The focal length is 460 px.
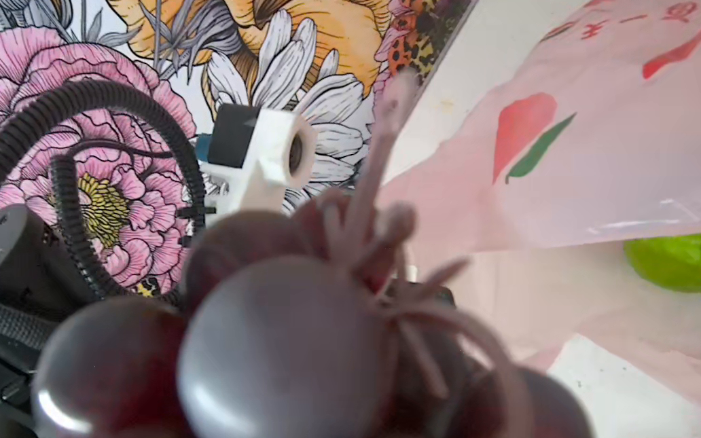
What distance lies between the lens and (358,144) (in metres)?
0.68

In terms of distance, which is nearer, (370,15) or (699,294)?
(699,294)

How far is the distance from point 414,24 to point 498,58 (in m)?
0.15

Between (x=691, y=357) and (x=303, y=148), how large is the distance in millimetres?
302

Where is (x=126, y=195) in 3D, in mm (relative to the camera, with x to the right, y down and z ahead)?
(-277, -25, 539)

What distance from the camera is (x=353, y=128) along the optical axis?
668 millimetres

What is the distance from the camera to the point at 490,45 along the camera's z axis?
572mm

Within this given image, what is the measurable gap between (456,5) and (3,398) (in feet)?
2.19

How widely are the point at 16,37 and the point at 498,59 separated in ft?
1.64

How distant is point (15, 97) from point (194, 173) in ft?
1.18

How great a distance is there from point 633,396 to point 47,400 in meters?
0.39

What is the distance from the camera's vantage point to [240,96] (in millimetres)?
566

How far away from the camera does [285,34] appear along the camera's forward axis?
56.8 cm

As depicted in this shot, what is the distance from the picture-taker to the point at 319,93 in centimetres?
62.1

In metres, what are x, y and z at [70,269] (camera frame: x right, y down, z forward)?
(-0.128, 0.022, 0.193)

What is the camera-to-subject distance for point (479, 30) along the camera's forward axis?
594 millimetres

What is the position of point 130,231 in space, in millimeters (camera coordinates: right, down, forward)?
(-283, 16, 558)

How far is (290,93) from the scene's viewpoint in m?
0.60

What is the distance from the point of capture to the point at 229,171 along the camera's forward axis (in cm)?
22.7
